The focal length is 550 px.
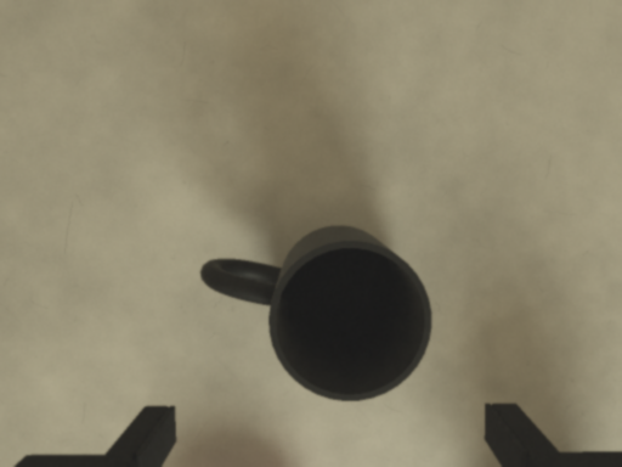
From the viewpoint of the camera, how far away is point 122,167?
307 millimetres

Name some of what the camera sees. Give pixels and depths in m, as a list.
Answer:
- mug (337, 311): 0.310 m

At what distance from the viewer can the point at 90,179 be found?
30.7 cm

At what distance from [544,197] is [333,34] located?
5.87 inches

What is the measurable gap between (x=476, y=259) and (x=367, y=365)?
0.320 feet

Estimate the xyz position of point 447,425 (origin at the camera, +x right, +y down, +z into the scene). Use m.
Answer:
(0.080, 0.112, 0.321)

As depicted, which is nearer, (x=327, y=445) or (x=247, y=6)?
(x=247, y=6)

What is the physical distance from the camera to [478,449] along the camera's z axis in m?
0.322

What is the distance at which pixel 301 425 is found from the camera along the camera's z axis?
320mm

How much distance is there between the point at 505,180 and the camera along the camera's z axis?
0.308 metres

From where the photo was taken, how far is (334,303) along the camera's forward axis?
310 millimetres

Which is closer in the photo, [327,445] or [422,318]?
[422,318]

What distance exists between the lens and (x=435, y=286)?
1.029ft

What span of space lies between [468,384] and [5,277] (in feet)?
0.893

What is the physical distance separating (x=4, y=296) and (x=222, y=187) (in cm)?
13.9

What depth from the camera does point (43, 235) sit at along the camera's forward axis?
310mm

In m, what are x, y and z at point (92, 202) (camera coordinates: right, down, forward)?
(-0.122, -0.017, 0.308)
